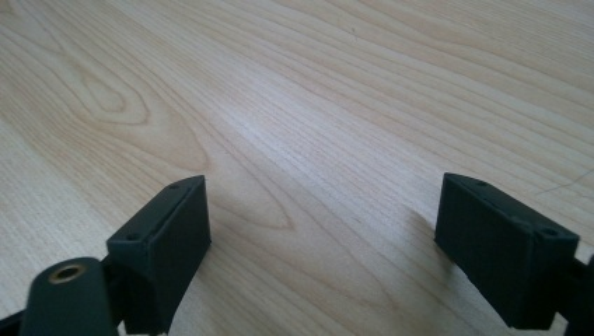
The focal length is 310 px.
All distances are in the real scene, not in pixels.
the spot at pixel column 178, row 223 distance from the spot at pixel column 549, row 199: 11.9 cm
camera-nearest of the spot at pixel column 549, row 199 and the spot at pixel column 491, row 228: The spot at pixel column 491, row 228
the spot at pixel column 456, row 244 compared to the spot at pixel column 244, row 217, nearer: The spot at pixel column 456, row 244
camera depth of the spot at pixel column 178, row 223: 6.8 cm
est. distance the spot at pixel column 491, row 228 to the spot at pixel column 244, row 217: 7.0 cm
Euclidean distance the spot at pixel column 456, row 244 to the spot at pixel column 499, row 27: 13.5 cm
